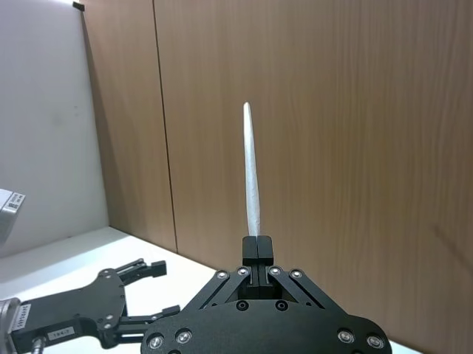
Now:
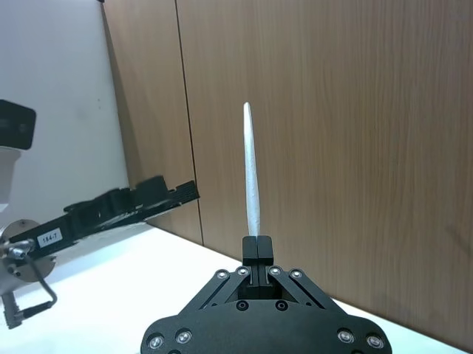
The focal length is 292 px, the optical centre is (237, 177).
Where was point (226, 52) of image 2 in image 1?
[201, 64]
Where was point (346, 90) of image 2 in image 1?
[310, 102]
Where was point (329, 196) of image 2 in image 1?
[297, 202]
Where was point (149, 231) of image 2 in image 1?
[124, 239]
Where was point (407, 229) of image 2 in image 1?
[366, 233]
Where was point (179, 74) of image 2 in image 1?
[156, 83]
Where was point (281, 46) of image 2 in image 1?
[252, 59]
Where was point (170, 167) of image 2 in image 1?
[146, 174]
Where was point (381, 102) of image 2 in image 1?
[342, 114]
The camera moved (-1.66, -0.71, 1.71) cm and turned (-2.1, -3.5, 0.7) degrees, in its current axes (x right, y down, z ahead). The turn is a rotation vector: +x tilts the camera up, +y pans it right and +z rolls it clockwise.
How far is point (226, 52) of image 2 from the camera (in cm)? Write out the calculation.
In image 1: (201, 64)
Lens distortion: small
Without the rotation = (201, 64) rotated by (2.1, 3.5, -0.7) degrees = (217, 53)
Disparity in x = 217 − 226 = -9 px, too small to triangulate
Depth ≈ 52.4 cm
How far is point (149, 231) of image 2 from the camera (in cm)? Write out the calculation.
In image 1: (124, 239)
Lens distortion: small
Without the rotation = (124, 239) rotated by (2.1, 3.5, -0.7) degrees = (145, 228)
Disparity in x = 145 − 149 = -4 px, too small to triangulate
Depth ≈ 82.6 cm
